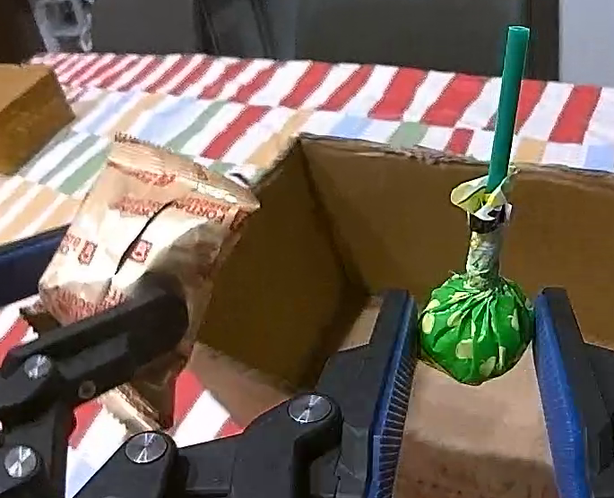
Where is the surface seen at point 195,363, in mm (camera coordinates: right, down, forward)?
(-52, 52, 245)

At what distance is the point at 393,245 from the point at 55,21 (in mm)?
2304

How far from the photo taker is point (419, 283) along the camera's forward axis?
363 mm

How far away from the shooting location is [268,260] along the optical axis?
0.318 meters

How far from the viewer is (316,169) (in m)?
0.328

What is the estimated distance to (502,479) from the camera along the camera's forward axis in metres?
0.176

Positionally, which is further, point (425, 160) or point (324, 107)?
point (324, 107)

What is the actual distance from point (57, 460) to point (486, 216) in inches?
3.83

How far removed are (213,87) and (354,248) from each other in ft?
1.521

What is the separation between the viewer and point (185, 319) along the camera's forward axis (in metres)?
0.151

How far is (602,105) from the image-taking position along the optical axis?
0.503 meters

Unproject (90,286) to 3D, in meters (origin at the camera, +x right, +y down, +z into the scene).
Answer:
(-0.062, 0.012, 0.148)

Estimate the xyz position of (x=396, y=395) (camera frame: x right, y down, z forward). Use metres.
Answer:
(0.014, 0.025, 0.090)

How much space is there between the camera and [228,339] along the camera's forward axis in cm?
29.8

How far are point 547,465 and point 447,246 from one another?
18.2 centimetres

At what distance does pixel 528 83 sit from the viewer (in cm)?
56.2

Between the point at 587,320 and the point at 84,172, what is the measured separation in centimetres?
60.9

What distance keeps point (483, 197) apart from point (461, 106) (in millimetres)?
505

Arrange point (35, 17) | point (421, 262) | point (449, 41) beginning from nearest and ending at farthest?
1. point (421, 262)
2. point (449, 41)
3. point (35, 17)

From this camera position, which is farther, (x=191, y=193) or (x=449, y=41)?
(x=449, y=41)

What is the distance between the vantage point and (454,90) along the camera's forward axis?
58.6 cm

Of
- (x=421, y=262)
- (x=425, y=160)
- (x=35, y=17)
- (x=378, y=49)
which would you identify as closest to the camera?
(x=425, y=160)

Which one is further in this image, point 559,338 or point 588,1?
point 588,1
